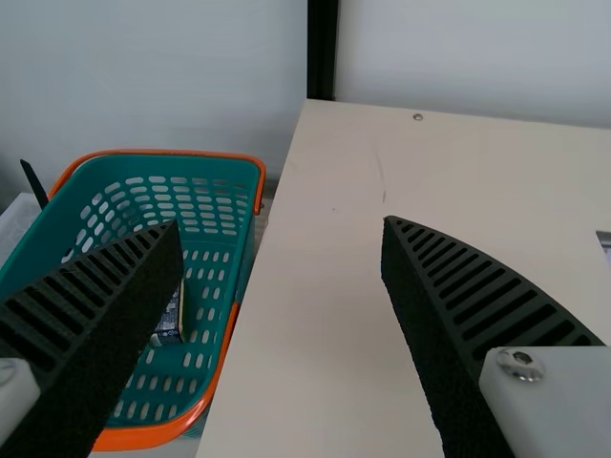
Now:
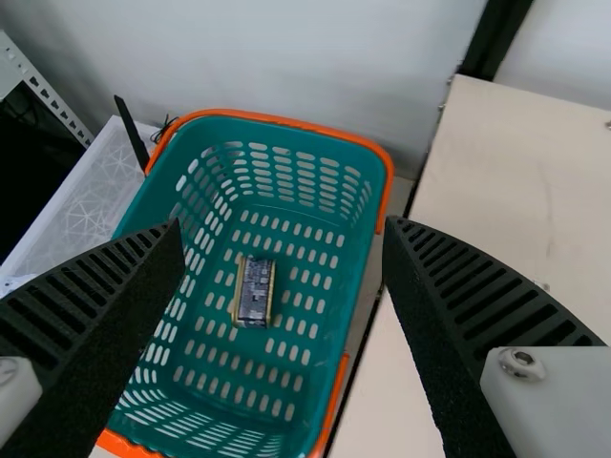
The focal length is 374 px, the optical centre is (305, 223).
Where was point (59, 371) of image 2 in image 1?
on the gripper
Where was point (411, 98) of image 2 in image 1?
[285, 132]
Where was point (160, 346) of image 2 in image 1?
hidden
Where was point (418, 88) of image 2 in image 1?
[287, 122]
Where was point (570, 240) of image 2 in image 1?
[398, 189]
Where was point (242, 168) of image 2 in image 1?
[147, 204]
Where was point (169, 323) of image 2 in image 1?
hidden
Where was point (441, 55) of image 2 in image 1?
[296, 92]
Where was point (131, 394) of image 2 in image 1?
hidden
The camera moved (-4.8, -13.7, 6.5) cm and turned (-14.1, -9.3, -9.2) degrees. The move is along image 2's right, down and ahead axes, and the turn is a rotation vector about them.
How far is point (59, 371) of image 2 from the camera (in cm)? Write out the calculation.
Same point in image 1: it moves with the camera, so can't triangulate
Depth by eye ~ 7.1 cm
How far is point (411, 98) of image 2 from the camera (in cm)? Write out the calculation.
Same point in image 1: (285, 132)
Lens distortion: small
Corrected for the turn = (285, 132) rotated by (14.1, 9.3, 9.2) degrees = (371, 28)
Shift in y = 28 - 98 = -70 px
Pixels from centre = 28 - 223 = -195 px
Depth = (focal length * move down - pixels from centre * move ahead) / shift = (374 * (-13.7) - (-195) * 6.5) / (-70) = (-5123.8 - (-1267.5)) / (-70) = -3856.3 / (-70) = 55.1 cm
